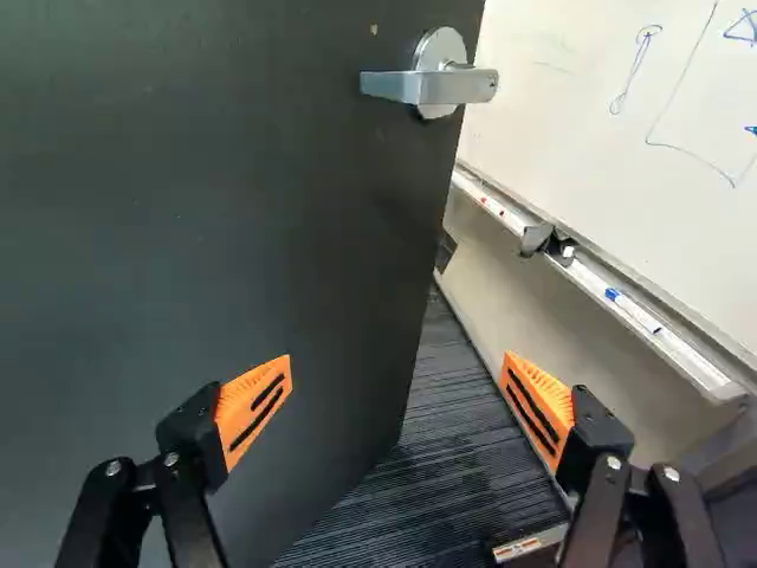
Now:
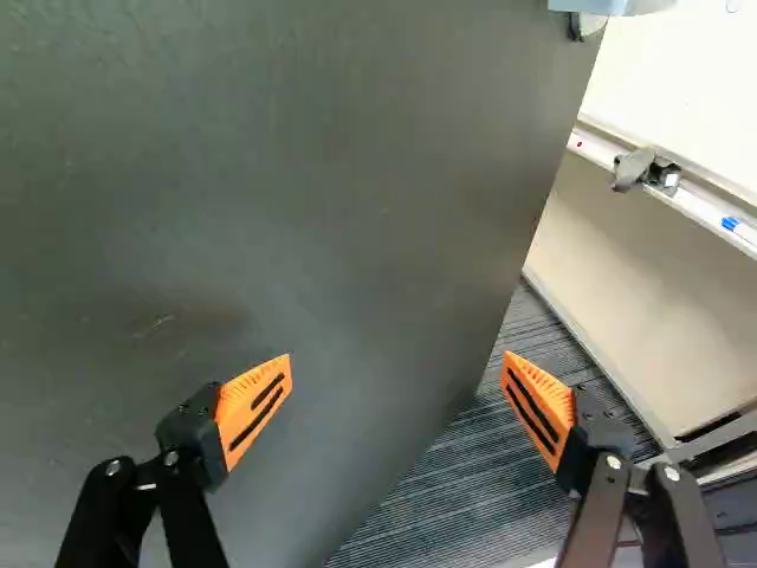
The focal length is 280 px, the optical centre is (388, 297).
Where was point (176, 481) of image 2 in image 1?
on the gripper
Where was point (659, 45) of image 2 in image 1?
[561, 137]
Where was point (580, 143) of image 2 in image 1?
[502, 212]
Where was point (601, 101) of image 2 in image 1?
[519, 178]
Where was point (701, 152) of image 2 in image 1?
[592, 230]
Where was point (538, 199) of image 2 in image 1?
[427, 255]
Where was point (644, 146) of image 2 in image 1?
[547, 220]
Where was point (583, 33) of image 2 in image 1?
[429, 118]
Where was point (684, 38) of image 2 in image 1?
[579, 132]
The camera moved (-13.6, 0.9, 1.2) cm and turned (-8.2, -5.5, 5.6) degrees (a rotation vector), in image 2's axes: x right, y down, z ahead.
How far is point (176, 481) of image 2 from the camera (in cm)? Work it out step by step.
In image 1: it moves with the camera, so can't triangulate
Depth ~ 9.5 cm
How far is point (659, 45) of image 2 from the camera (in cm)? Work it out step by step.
In image 1: (561, 137)
Lens distortion: too large to triangulate
Depth ~ 55.8 cm
